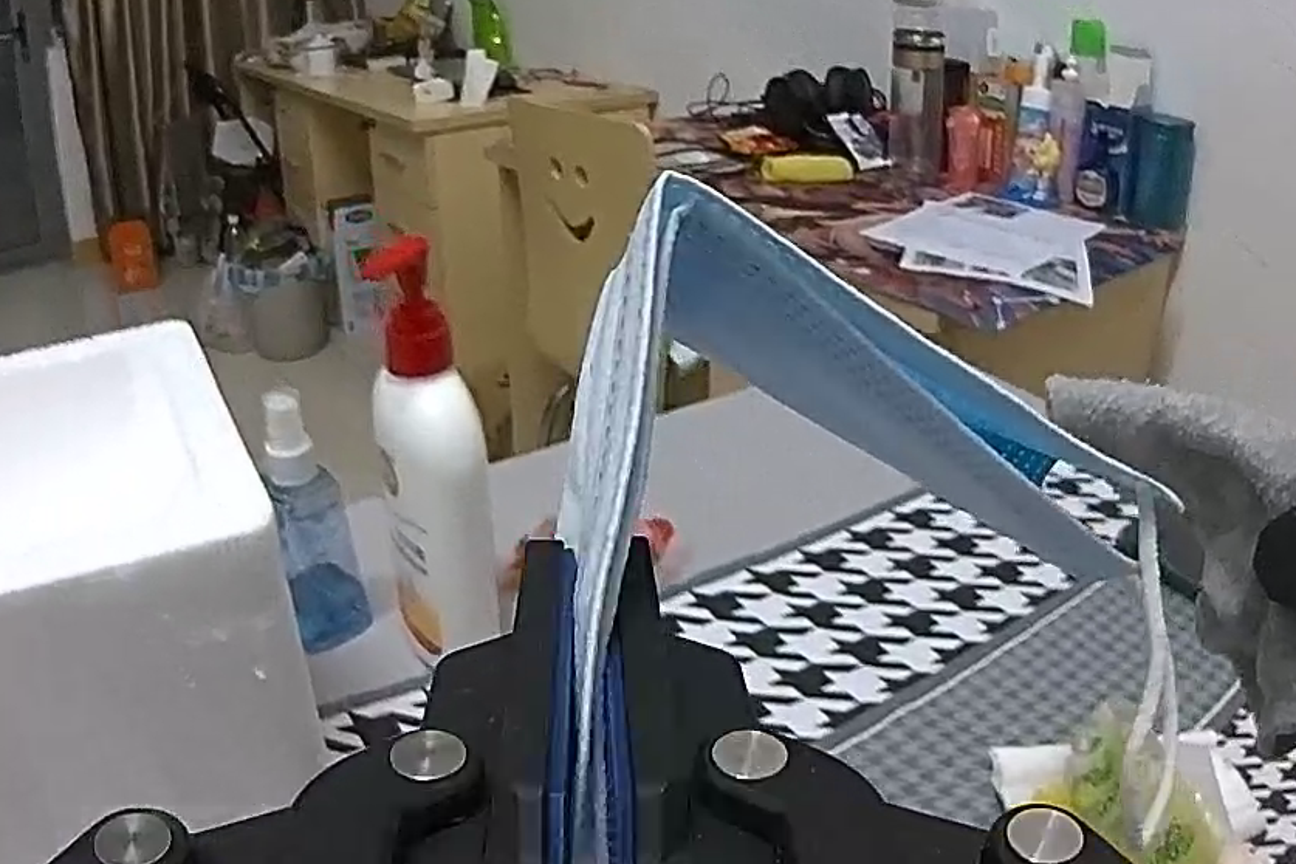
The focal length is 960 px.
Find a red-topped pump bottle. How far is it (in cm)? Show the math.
Position in the image: (428, 465)
Endpoints: (380, 450), (485, 435)
Size in the image = √((485 − 380)² + (450 − 435)²) = 106 px
Physical size ≈ 4.4 cm
Depth = focal length × physical size / size in the image = 960 × 4.4 / 106 = 39.8 cm
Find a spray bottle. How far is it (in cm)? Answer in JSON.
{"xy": [305, 528], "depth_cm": 41.0}
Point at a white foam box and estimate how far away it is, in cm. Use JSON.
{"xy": [16, 561], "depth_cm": 22.6}
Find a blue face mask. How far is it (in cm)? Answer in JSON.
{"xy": [821, 360], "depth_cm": 13.0}
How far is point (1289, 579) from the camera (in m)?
0.14
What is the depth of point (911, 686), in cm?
39.6
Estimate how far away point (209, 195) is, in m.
3.15
